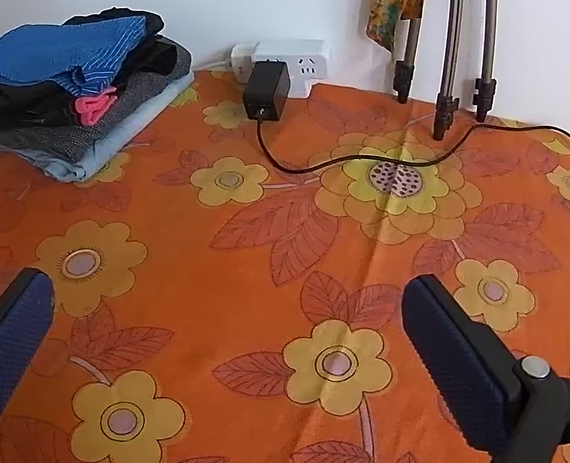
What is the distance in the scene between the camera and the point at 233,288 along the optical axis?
300 millimetres

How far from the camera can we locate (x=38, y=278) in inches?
3.73

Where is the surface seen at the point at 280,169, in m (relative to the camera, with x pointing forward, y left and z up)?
(0.404, 0.004, 0.060)

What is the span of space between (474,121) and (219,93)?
33.7 cm

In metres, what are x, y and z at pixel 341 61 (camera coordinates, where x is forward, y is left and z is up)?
(0.516, -0.078, 0.218)

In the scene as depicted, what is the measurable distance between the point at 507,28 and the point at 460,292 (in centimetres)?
33.0

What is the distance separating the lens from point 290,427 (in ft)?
0.739

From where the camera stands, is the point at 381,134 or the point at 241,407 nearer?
the point at 241,407

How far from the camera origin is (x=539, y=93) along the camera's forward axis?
445 millimetres

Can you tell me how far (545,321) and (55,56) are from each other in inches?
21.15

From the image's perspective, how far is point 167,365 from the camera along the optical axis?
252 mm

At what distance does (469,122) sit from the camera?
18.66 inches

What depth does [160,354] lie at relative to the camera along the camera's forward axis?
0.257m

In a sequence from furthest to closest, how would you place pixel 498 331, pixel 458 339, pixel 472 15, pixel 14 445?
pixel 472 15 > pixel 498 331 > pixel 14 445 > pixel 458 339

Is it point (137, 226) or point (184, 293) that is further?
point (137, 226)

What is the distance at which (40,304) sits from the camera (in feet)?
0.312

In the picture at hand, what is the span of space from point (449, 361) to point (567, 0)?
1.606 feet

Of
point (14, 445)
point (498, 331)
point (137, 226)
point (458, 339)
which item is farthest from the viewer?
point (137, 226)

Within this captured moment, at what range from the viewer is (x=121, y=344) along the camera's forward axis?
0.260 metres

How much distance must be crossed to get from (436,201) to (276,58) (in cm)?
25.1

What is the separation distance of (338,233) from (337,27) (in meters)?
0.295

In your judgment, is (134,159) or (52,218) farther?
(134,159)

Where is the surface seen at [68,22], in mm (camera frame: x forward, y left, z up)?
(464, 291, 278)
